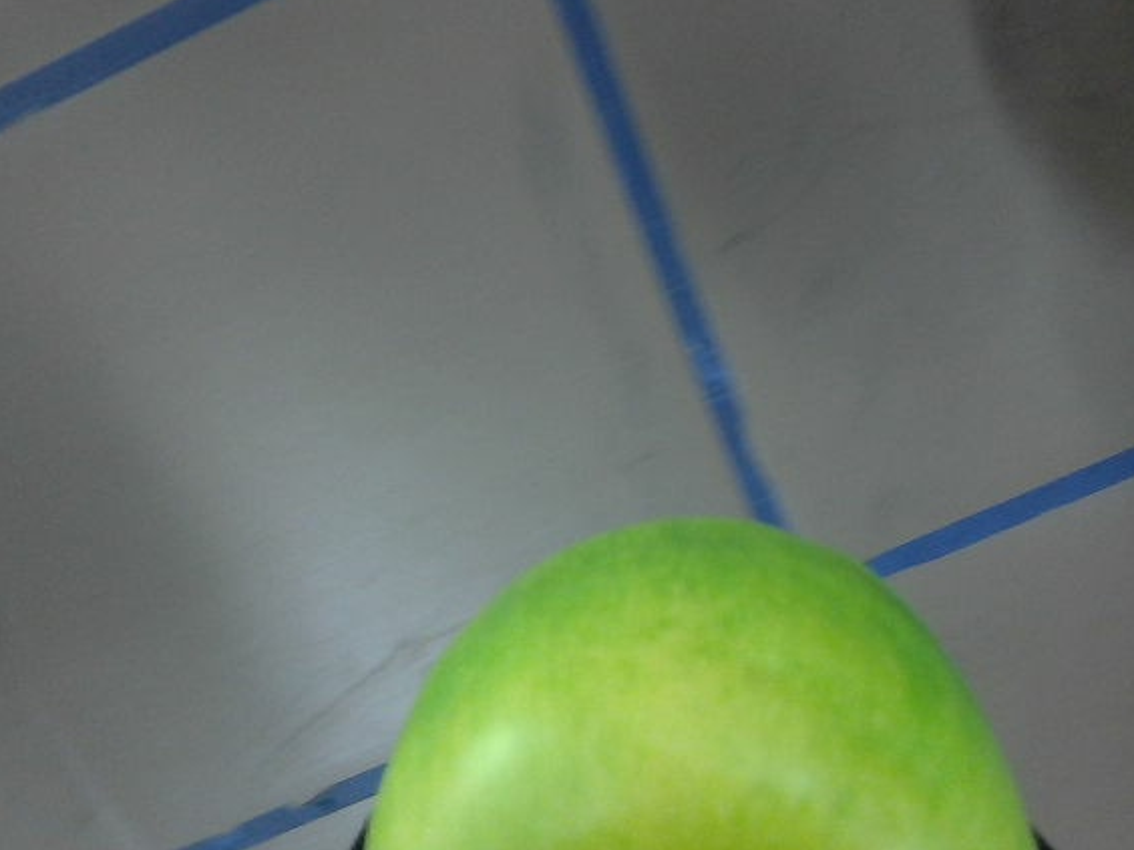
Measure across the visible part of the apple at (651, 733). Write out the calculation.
Physical size ≈ 7.4 cm
Endpoints: (405, 733), (990, 733)
Size in the image = 990 - 405 = 585 px
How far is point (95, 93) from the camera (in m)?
0.261
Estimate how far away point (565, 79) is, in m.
0.270
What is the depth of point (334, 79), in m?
0.265
